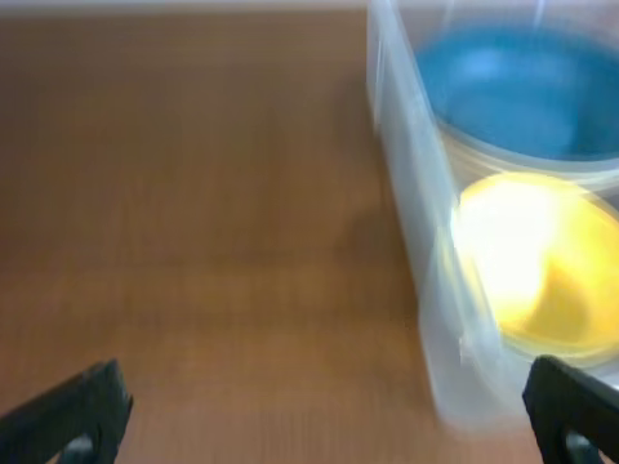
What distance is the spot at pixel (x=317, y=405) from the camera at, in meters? 0.261
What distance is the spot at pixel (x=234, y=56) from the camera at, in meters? 0.483
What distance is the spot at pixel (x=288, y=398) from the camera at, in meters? 0.264
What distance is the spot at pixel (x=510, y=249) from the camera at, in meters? 0.297
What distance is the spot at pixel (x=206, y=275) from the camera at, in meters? 0.317
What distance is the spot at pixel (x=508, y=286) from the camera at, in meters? 0.289
